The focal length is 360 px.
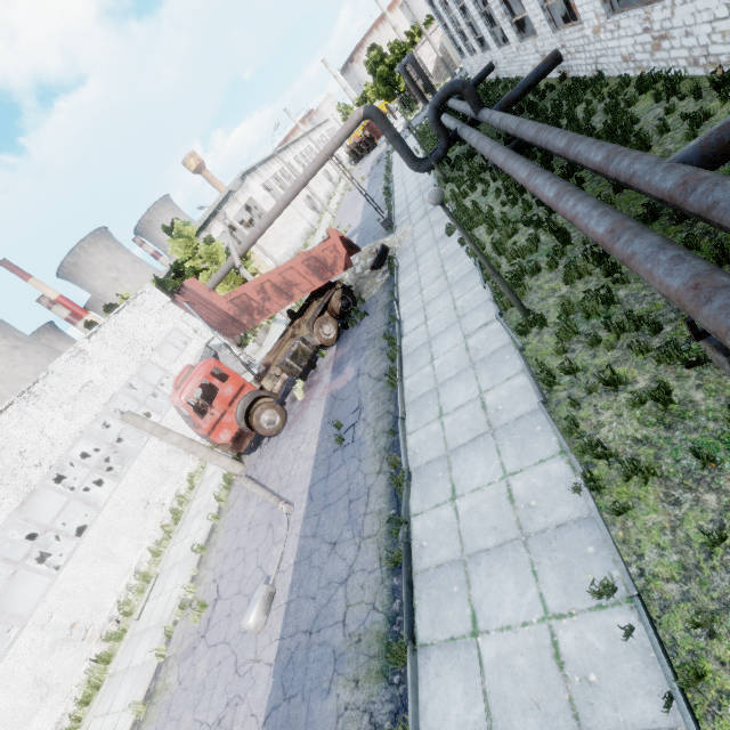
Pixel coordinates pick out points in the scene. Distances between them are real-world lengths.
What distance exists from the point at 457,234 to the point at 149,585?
17.1 m

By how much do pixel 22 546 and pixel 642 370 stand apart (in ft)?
92.9

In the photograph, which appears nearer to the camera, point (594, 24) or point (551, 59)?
point (594, 24)

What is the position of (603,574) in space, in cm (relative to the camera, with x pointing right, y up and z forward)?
(281, -246, 429)

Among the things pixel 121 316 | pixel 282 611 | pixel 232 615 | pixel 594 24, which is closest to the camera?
pixel 282 611

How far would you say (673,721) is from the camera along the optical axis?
3.28 metres

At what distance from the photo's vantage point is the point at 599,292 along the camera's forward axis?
256 inches

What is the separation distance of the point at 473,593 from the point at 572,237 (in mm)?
7859

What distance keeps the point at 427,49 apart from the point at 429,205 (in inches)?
1703

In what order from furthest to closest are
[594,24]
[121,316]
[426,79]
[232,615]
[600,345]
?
[426,79], [121,316], [594,24], [232,615], [600,345]

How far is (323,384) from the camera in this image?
45.3 feet

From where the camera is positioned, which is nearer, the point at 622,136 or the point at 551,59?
the point at 622,136

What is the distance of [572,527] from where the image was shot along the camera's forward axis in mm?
4828

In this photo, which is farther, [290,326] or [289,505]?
[290,326]

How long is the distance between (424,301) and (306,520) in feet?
24.6

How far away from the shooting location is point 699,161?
5691 mm

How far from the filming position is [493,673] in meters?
4.45

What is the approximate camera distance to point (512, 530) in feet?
17.6

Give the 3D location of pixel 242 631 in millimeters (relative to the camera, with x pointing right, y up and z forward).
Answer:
(-2790, -6060, 8305)

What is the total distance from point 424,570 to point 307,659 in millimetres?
2837

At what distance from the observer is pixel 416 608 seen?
5668 mm

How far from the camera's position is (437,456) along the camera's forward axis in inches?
289

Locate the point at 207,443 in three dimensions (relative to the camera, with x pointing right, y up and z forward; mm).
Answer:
(-8785, -4345, 20297)
